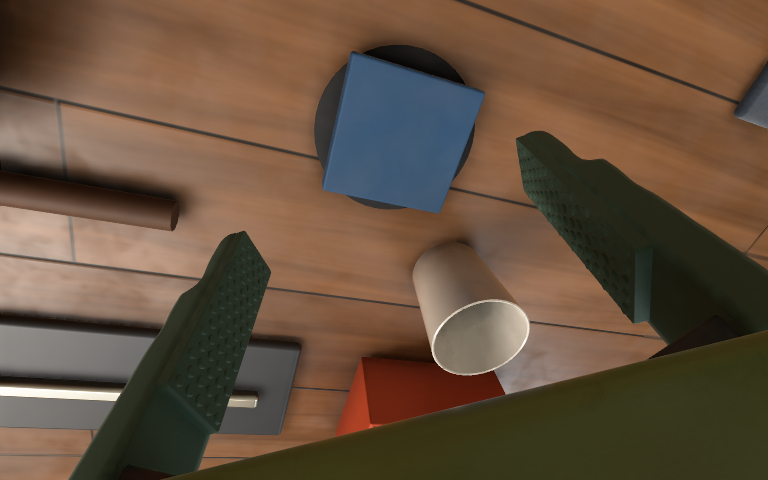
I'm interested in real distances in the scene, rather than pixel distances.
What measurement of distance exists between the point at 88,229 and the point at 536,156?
11.99 inches

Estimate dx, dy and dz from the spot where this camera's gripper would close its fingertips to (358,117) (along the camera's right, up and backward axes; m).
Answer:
(-0.016, 0.067, -0.099)

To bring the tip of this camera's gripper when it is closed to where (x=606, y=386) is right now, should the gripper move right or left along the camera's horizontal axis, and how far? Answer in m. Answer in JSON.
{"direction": "right", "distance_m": 0.025}

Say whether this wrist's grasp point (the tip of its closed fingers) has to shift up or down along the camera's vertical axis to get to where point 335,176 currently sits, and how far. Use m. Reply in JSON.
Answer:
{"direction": "up", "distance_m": 0.032}

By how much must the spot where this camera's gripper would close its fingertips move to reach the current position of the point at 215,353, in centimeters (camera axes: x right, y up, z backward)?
(-4.7, -4.3, 3.8)

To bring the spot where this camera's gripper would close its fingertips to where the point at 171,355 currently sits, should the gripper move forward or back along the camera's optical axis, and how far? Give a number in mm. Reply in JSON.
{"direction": "back", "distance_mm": 48}

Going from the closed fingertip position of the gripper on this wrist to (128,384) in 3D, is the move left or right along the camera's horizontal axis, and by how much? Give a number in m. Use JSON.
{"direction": "left", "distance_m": 0.061}

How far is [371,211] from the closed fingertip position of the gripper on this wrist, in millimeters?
158

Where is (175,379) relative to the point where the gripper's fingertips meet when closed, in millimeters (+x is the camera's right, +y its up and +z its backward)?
(-49, -44, 54)

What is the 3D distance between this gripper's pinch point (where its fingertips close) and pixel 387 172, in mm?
125

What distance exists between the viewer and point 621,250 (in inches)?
3.09

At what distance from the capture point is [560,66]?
0.27 meters

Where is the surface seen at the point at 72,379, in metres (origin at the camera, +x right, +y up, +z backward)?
(-0.266, -0.119, -0.327)

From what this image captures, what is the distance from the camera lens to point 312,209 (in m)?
0.29

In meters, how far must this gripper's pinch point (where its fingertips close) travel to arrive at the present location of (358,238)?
0.17

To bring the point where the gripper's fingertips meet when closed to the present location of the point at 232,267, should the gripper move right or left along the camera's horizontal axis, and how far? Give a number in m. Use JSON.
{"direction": "left", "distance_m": 0.051}

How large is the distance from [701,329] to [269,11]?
0.25m

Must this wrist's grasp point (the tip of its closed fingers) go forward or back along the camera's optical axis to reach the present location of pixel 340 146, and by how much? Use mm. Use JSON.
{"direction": "forward", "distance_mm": 106}

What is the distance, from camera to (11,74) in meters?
0.22

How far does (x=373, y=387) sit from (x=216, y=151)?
0.784 ft
